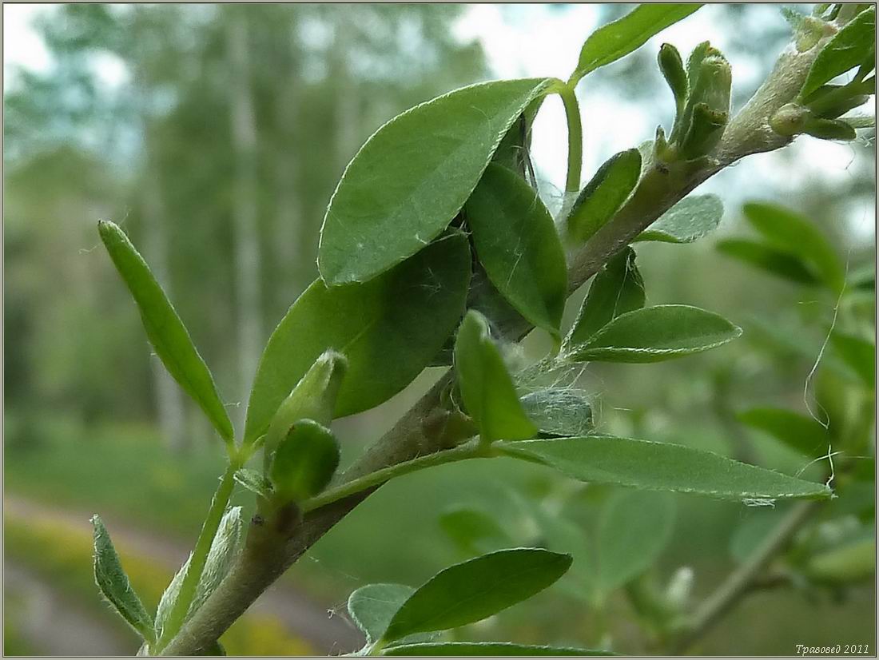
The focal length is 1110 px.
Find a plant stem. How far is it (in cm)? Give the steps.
Position in the image: (200, 554)
Edges: (160, 647), (236, 460)
Size in pixels = √((236 − 160)² + (647 − 460)²) = 202 px
True size ≈ 1.3 cm
Depth = focal length × true size ÷ size in pixels = 1110 × 1.3 ÷ 202 = 7.1 cm
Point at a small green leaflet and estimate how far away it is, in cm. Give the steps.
Position in the image: (662, 467)
Edges: (499, 446), (831, 493)
Size in pixels = √((831 − 499)² + (493 − 446)²) = 335 px
True size ≈ 2.0 cm
Depth = focal length × true size ÷ size in pixels = 1110 × 2.0 ÷ 335 = 6.6 cm
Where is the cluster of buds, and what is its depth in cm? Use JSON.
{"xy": [694, 102], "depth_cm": 7.0}
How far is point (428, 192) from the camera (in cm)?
6.9
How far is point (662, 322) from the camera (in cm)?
7.6
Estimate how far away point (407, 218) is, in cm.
6.8
